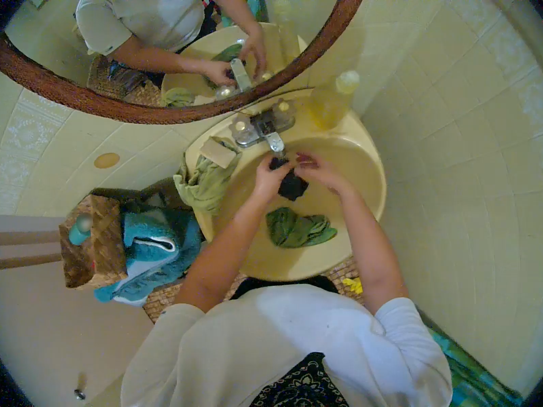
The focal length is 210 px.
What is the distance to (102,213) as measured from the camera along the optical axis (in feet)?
1.395

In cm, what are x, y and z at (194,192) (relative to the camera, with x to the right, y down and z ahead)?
(-16.4, -2.3, 42.5)

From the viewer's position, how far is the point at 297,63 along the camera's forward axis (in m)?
0.331

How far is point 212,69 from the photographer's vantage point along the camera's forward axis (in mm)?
454

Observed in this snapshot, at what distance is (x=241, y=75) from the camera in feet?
1.407

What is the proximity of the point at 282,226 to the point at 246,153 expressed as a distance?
0.213 m

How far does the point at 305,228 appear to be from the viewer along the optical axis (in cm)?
54.1

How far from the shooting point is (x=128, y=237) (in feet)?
1.581

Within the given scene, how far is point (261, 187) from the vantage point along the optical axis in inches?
16.96

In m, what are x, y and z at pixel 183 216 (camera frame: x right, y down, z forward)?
(-0.285, 0.045, 0.630)

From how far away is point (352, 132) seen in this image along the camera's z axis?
47.8 centimetres

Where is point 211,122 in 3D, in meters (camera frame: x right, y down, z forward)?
(-0.143, -0.189, 0.450)

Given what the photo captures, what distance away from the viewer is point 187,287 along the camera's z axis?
34.6cm
